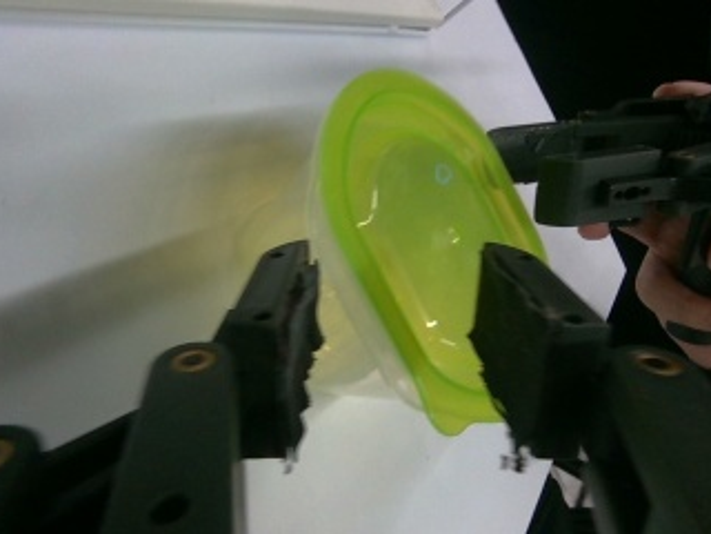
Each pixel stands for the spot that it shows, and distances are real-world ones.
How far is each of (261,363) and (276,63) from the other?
165 mm

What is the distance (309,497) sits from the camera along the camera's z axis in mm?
148

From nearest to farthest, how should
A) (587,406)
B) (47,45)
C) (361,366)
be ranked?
(587,406)
(47,45)
(361,366)

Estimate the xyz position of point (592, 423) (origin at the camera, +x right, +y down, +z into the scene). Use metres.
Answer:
(0.036, 0.024, 0.073)

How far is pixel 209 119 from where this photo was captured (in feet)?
0.554

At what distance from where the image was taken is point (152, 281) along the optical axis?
135mm

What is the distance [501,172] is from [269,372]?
127 millimetres

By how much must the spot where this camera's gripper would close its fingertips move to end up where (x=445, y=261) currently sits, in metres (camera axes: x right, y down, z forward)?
(0.016, -0.009, 0.018)

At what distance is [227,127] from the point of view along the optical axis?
173 millimetres

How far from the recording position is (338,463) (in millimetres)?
159

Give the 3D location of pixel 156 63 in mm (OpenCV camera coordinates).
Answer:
(-67, -68, 160)

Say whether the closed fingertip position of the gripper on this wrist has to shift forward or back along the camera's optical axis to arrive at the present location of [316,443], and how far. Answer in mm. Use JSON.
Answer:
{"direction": "forward", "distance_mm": 42}

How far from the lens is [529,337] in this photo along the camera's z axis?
0.078 metres

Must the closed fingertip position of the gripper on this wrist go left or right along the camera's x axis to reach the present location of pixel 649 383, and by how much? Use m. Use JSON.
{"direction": "right", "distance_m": 0.031}

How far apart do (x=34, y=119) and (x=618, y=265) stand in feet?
1.563

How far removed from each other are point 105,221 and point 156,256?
0.016 m

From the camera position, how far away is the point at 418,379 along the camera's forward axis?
0.336 feet

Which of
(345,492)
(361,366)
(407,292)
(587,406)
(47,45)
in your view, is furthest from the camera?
(361,366)

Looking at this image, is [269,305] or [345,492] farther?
[345,492]

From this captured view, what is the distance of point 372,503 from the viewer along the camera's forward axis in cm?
16.4

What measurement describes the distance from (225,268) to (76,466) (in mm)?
95

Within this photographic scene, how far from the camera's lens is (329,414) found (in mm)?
163

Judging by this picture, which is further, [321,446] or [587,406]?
[321,446]

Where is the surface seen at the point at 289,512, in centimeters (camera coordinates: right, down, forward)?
(-1.9, 7.2, 14.1)

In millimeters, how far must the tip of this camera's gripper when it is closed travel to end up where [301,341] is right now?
32

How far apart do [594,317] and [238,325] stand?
0.178 ft

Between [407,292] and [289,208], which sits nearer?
[407,292]
